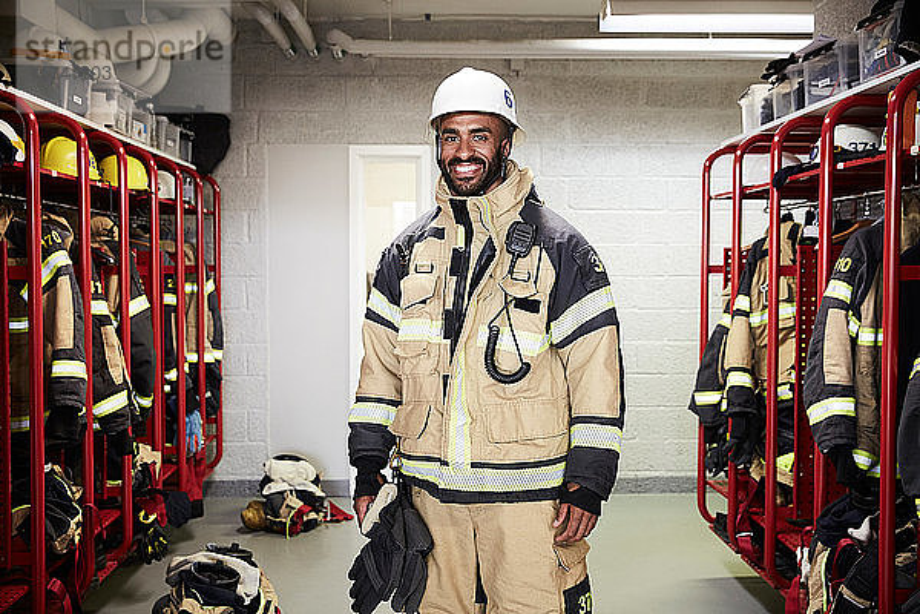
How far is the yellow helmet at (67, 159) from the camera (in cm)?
382.2
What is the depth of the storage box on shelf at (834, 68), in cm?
363.7
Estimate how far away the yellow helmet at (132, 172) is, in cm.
468.8
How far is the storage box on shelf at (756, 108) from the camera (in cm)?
431.6
